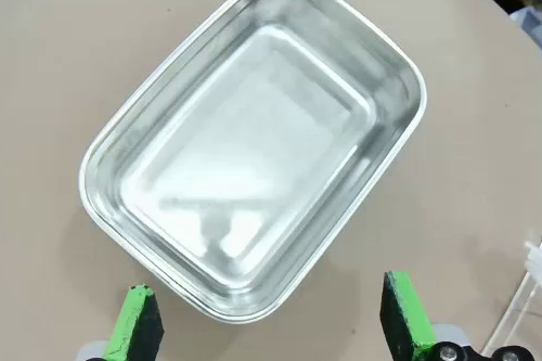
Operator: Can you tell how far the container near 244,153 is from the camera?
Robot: ~25.5 cm
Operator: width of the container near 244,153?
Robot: ~12.9 cm
